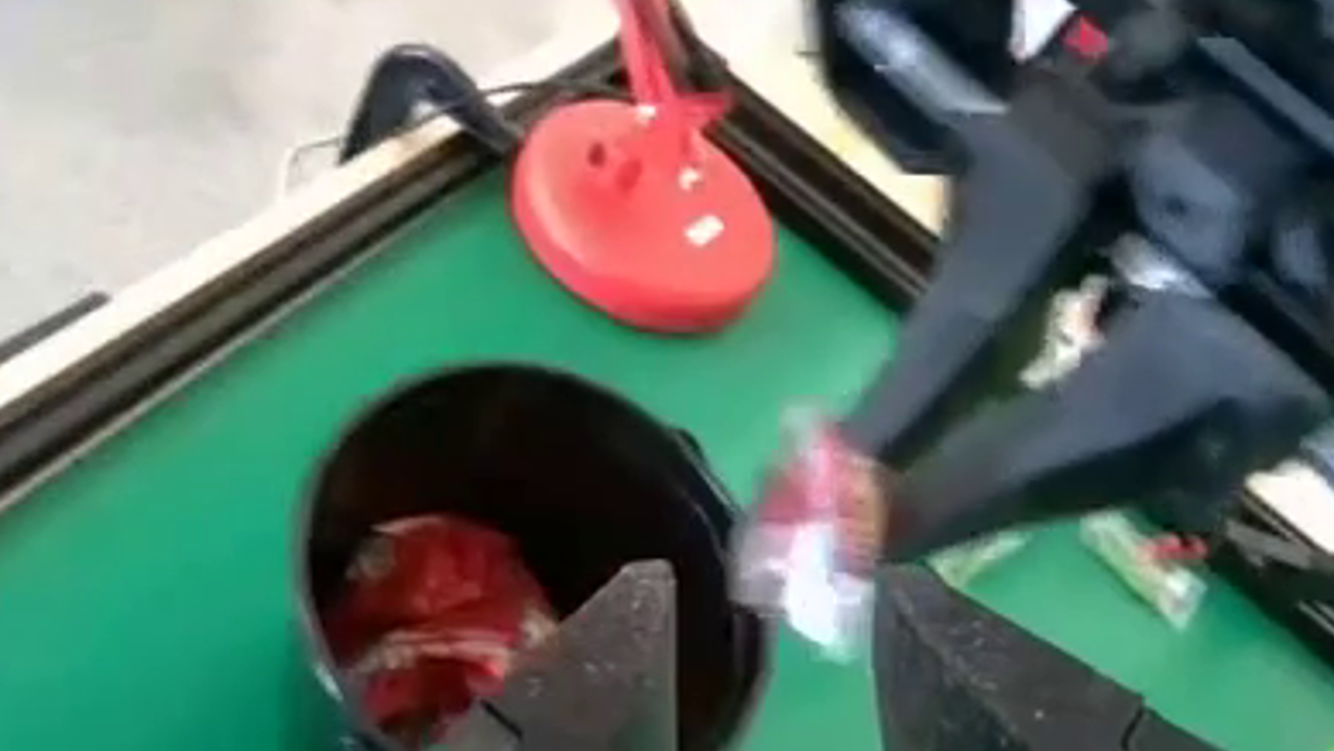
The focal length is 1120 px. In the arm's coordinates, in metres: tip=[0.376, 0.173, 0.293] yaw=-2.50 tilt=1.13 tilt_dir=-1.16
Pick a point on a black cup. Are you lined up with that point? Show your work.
Black cup: at (512, 447)
Going straight down, the gripper lands: below the image
Error right in the image ≈ 0.024 m
Error up in the image ≈ 0.186 m
Image right, in the arm's axes = (cos(yaw), sin(yaw)) = (cos(-2.50), sin(-2.50)) = (-0.801, -0.598)
Image up, in the arm's axes = (-sin(yaw), cos(yaw)) = (0.598, -0.801)
Move = error right × image right + error up × image up = 0.024 × (-0.801, -0.598) + 0.186 × (0.598, -0.801) = (0.092, -0.163) m
New position = tip + move = (0.376, 0.173) + (0.092, -0.163) = (0.468, 0.010) m
Length of the move = √(0.092² + (-0.163)²) = 0.187 m
Lined up (within 0.02 m)? 0.187 ≥ 0.02, so no
